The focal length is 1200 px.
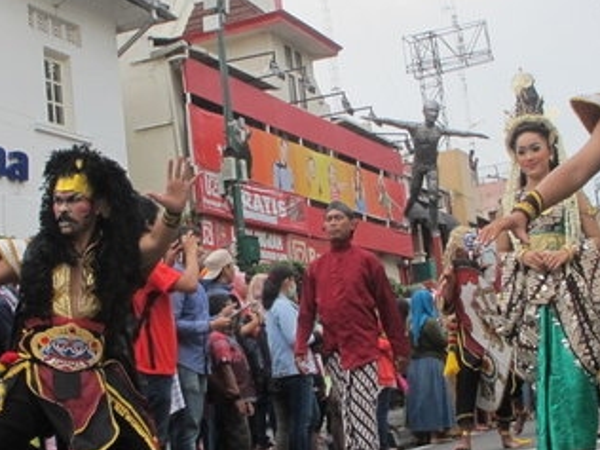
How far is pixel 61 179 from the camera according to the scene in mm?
5556

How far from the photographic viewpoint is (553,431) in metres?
6.19

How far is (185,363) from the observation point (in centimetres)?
822

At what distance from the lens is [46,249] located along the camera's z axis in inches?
214

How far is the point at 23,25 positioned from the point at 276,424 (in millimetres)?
10856

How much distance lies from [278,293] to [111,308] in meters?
5.55

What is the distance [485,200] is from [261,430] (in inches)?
2420

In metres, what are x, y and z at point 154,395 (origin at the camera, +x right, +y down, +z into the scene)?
(-0.91, 1.08, 7.50)

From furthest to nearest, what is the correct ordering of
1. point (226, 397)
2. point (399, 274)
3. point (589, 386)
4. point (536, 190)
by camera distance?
point (399, 274) → point (226, 397) → point (589, 386) → point (536, 190)

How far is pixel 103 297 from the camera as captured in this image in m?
5.38

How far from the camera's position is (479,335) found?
34.9ft

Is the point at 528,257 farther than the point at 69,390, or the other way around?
the point at 528,257

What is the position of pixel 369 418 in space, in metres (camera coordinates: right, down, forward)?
(0.46, 1.28, 7.89)

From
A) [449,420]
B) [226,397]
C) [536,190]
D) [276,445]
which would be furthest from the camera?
[449,420]

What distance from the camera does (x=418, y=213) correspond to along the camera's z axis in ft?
129

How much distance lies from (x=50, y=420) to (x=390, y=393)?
8649 mm

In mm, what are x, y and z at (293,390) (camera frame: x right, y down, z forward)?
(-58, 1430, 10345)

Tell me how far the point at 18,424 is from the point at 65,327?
48 cm

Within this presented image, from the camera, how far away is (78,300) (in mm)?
5361

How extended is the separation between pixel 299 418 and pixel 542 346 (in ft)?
14.1

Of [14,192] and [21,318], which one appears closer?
[21,318]

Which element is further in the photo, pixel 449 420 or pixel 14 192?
pixel 14 192

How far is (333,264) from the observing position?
28.0 ft
